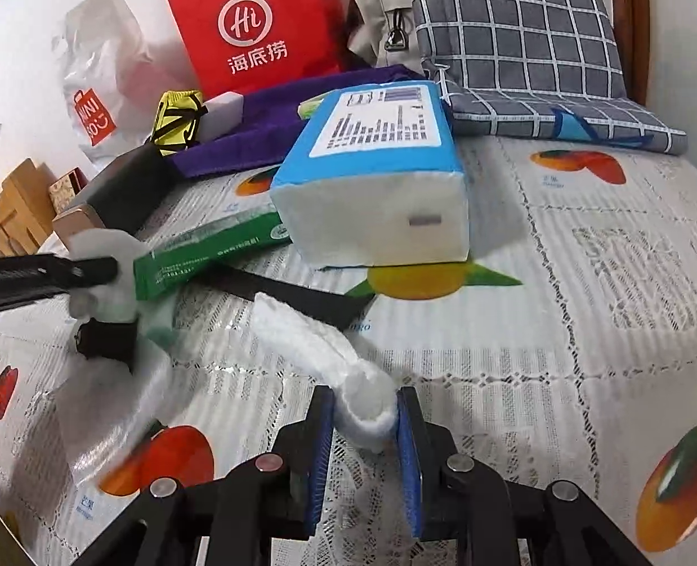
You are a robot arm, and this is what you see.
### Does pixel (329, 427) lie farther from the camera than pixel (577, 170)?
Nope

### How far is pixel (451, 170) from me, looking through this camera? (Unit: centimeters) Round it. Number only.
14

### Using depth, how far is pixel (329, 427) from pixel (577, 170)? (Unit: centimeters) Round it. Number only.
25

### So how far away from us is pixel (114, 234) in this picture? (Unit: centimeters) Round it. Number only.
21

### Identify the one closer to the camera: pixel (572, 331) or pixel (446, 35).
pixel (572, 331)

### Does pixel (651, 201) fall at a range of less than 9 cm from the camera?
Nope

### How far would I have to move to get from pixel (451, 170) to pixel (446, 35) in a straight line? (Unit: centimeters) Round it. Number only.
30

